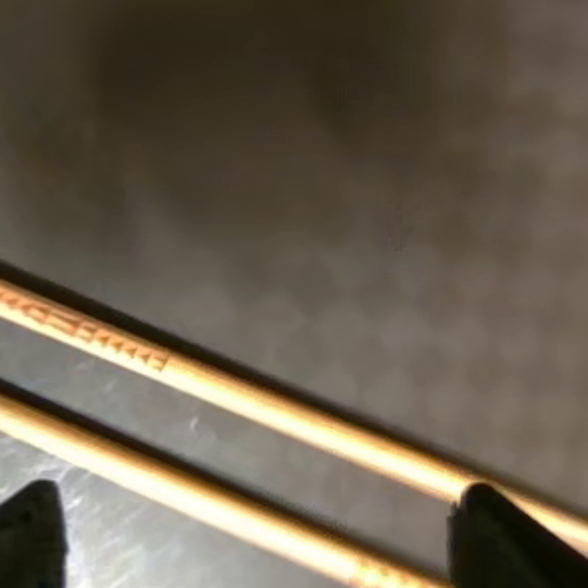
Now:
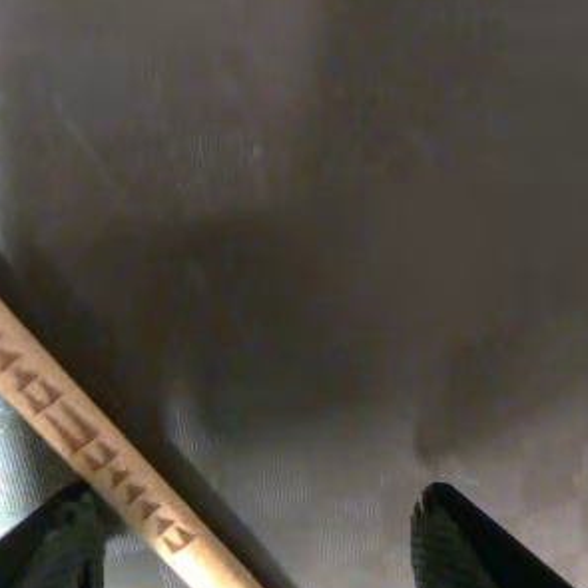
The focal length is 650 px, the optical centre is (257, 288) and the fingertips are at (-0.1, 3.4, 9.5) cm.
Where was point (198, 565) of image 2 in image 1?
[178, 373]
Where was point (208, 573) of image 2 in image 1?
[187, 375]
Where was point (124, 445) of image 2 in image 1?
[101, 324]
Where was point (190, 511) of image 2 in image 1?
[163, 348]
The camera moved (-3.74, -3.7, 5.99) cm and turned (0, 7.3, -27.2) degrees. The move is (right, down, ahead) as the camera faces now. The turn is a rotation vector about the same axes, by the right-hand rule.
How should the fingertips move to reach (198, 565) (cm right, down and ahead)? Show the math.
In image 1: (178, 373)
Lens distortion: small
Corrected for the turn = (178, 373) rotated by (0, -7.3, 27.2) degrees = (64, 309)
Shift in y = 309 - 565 = -256 px
Pixels from centre = 309 - 288 = 21 px
Depth = (focal length * move down - pixels from centre * move ahead) / shift = (650 * (-3.7) - 21 * 5.99) / (-256) = (-2405 - 125.79) / (-256) = -2530.79 / (-256) = 9.9 cm
Right of the camera = (x - centre x) * depth / focal length = (198 - 257) * 9.9 / 650 = -0.9 cm
Down from the camera = (y - centre y) * depth / focal length = (565 - 288) * 9.9 / 650 = 4.2 cm
Offset = (right, down, depth) - fingertips = (-0.9, 4.2, 9.9) - (-0.1, 3.4, 9.5) = (-0.8, 0.8, 0.4) cm
Is that point where the fingertips would close? yes
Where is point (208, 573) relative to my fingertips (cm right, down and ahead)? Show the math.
In image 1: (187, 375)
Lens distortion: small
Corrected for the turn = (187, 375) rotated by (0, -7.3, 27.2) degrees = (71, 315)
Shift in y = 315 - 573 = -258 px
Pixels from centre = 315 - 288 = 27 px
Depth = (focal length * move down - pixels from centre * move ahead) / shift = (650 * (-3.7) - 27 * 5.99) / (-258) = (-2405 - 161.73) / (-258) = -2566.73 / (-258) = 9.9 cm
Right of the camera = (x - centre x) * depth / focal length = (208 - 257) * 9.9 / 650 = -0.7 cm
Down from the camera = (y - centre y) * depth / focal length = (573 - 288) * 9.9 / 650 = 4.3 cm
Offset = (right, down, depth) - fingertips = (-0.7, 4.3, 9.9) - (-0.1, 3.4, 9.5) = (-0.6, 0.9, 0.4) cm
Is that point where the fingertips would close? maybe
